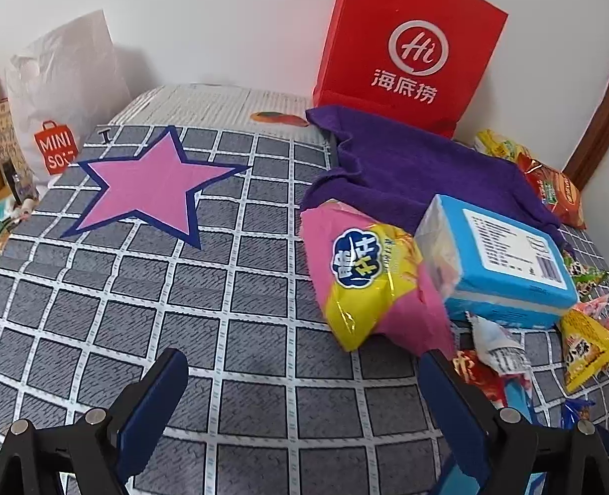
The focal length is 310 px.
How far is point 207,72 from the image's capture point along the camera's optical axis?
0.456 metres

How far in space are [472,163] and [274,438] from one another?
0.459m

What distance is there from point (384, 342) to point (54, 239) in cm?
27.2

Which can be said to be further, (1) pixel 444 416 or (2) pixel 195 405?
(2) pixel 195 405

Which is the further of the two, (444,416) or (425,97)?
(425,97)

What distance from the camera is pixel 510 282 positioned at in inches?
7.35

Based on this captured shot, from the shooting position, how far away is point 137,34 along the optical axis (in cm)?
37.7

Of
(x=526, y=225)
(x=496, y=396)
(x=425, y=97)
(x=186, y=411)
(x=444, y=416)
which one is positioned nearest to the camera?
(x=444, y=416)

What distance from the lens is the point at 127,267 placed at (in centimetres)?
19.2

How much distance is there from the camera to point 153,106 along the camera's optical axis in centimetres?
38.3

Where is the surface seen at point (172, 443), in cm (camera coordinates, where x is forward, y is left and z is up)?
(12.3, 6.9, -10.0)

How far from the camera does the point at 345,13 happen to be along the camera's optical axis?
0.304 metres

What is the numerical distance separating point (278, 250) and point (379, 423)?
0.144 m

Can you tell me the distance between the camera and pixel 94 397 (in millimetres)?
126

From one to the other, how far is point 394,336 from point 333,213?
0.311 feet

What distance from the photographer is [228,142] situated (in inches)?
12.84

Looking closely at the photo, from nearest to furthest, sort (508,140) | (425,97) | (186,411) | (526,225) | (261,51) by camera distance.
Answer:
(186,411) → (526,225) → (425,97) → (261,51) → (508,140)

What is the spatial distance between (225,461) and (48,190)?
29.9 cm

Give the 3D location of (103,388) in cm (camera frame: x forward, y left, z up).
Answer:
(13.1, 11.4, -7.8)

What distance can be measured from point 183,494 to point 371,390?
125 mm

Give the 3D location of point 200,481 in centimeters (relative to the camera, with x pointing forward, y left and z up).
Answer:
(11.1, 5.2, -11.5)

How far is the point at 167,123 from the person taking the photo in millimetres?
350

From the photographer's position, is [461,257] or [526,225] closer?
[461,257]
